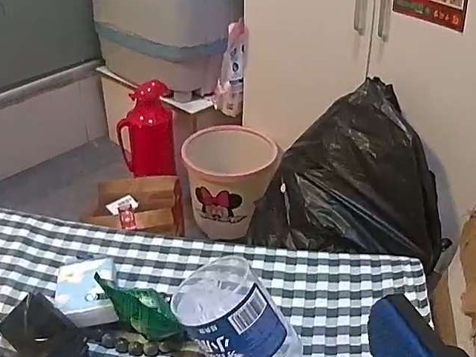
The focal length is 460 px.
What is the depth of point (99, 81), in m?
1.561
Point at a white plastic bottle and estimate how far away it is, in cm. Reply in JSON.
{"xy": [223, 306], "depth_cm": 27.3}
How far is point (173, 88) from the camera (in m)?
1.240
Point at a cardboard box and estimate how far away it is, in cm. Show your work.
Location: (162, 210)
Endpoints: (93, 205), (182, 205)
Size in pixels = 182 - 93 = 89 px
Actual size ≈ 18.5 cm
Distance from the camera = focal length × actual size / size in pixels = 460 × 18.5 / 89 = 95.6 cm
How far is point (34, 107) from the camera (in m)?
1.448
